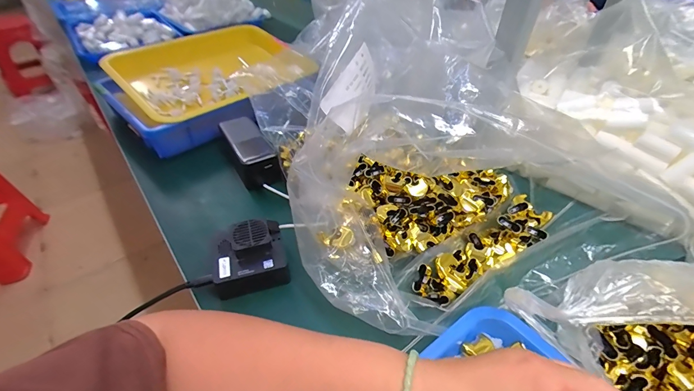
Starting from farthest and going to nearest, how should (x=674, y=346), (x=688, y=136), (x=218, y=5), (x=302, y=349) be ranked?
1. (x=218, y=5)
2. (x=688, y=136)
3. (x=674, y=346)
4. (x=302, y=349)

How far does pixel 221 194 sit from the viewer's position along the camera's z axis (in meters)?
0.483

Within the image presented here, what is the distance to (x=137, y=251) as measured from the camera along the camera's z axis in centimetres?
123.8

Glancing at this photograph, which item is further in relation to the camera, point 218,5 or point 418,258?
point 218,5

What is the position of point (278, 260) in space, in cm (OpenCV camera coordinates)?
(-7.4, 7.1, 36.1)

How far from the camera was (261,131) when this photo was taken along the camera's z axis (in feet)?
1.669

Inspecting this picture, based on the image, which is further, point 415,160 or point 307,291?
point 415,160

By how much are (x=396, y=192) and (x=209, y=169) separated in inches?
11.96

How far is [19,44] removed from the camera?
6.248ft

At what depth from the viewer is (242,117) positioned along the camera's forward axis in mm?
547

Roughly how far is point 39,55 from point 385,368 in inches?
109.72

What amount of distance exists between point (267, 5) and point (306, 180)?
1085 mm

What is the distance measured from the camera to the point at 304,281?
389mm

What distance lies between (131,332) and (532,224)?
1.464ft

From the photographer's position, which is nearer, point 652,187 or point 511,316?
point 511,316

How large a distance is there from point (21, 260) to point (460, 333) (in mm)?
1556

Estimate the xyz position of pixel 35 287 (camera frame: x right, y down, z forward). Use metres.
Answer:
(-1.111, 0.328, 1.185)

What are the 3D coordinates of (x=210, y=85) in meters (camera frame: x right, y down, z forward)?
(-0.245, -0.197, 0.594)

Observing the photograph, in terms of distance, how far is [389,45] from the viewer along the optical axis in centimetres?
52.6

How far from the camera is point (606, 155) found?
417 millimetres

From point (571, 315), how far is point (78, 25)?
131.4 centimetres

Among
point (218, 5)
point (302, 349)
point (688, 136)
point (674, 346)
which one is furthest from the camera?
point (218, 5)

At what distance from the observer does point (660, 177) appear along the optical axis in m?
0.394
